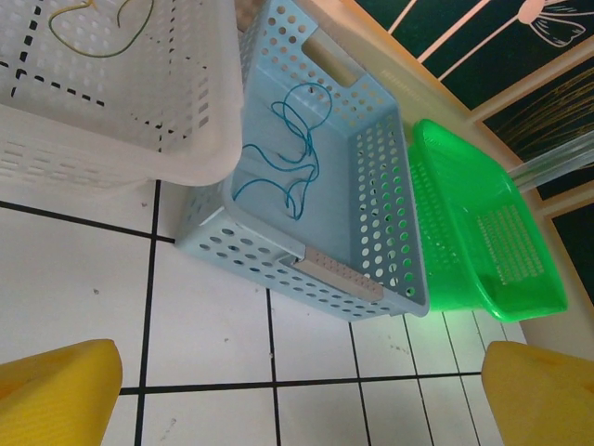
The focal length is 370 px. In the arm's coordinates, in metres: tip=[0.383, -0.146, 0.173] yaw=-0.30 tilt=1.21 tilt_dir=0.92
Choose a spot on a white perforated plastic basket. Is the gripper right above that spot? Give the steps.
White perforated plastic basket: pixel (110, 139)
Going straight down, the gripper lands at: (93, 419)
Gap right in the picture ≈ -0.054 m (measured parallel to the ground, though from here the point appears right of the landing spot)
Gap up in the picture ≈ 0.086 m
Picture right, in the arm's axes = (cos(yaw), sin(yaw)) = (cos(-0.30), sin(-0.30)) = (0.955, -0.296)
Picture up, in the arm's axes = (-sin(yaw), cos(yaw)) = (0.296, 0.955)
Move = gap right · picture right + gap up · picture up = -0.054 · (0.955, -0.296) + 0.086 · (0.296, 0.955) = (-0.026, 0.098) m
New position = tip + move = (0.383, -0.146) + (-0.026, 0.098) = (0.357, -0.048) m
Distance to move = √((-0.026)² + 0.098²) = 0.101 m
Lined up (within 0.02 m)? 0.101 ≥ 0.02, so no
